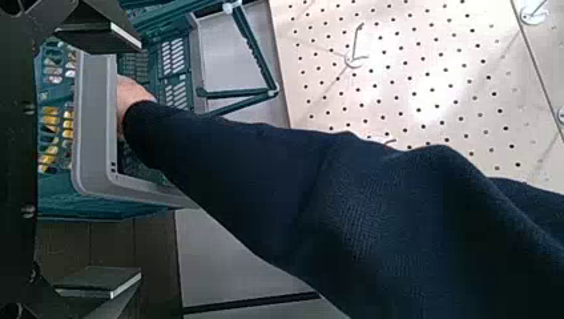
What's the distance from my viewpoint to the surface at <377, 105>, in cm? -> 48.4 cm or so.
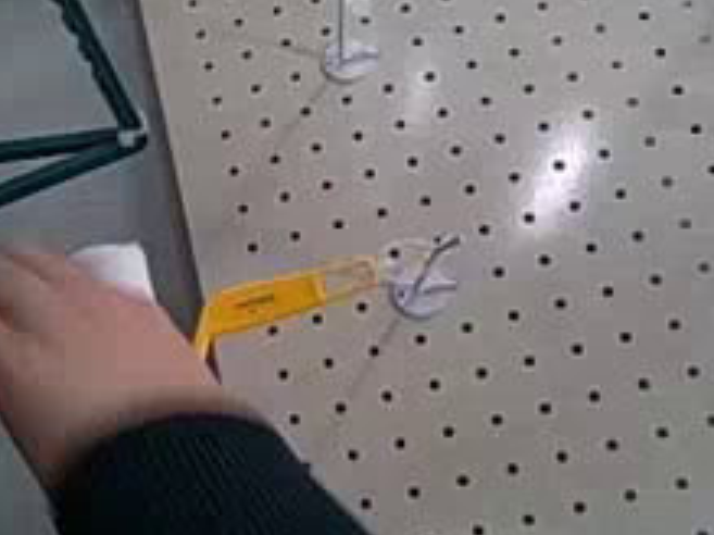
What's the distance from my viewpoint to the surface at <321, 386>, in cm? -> 43.4 cm or so.
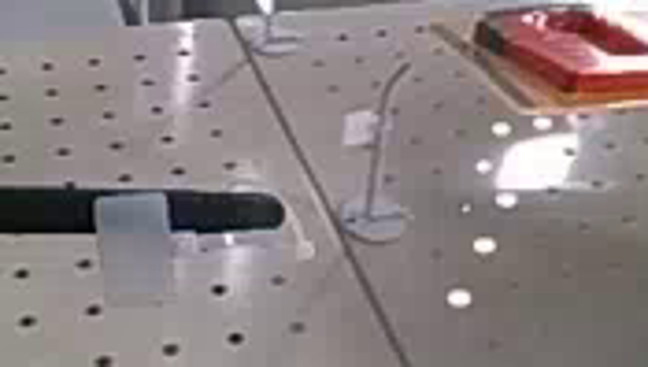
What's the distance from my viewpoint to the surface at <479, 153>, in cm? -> 47.7 cm or so.
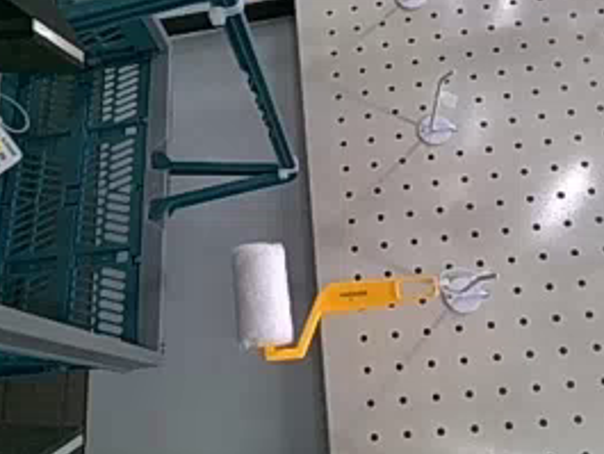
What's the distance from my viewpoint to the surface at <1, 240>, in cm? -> 42.2 cm or so.
